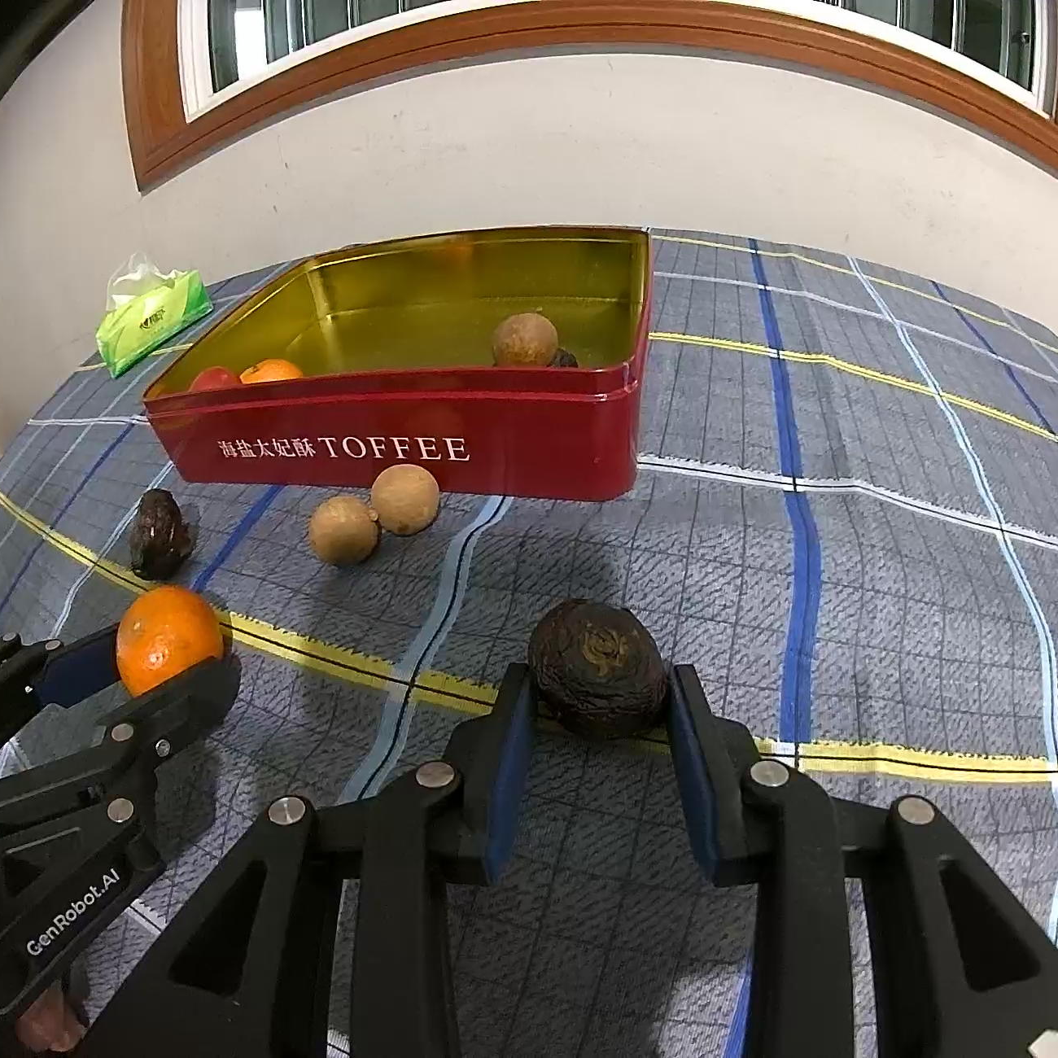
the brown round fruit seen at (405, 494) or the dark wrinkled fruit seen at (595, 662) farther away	the brown round fruit
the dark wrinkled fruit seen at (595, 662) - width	3.0 cm
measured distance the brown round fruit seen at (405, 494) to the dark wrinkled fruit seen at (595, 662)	8.4 cm
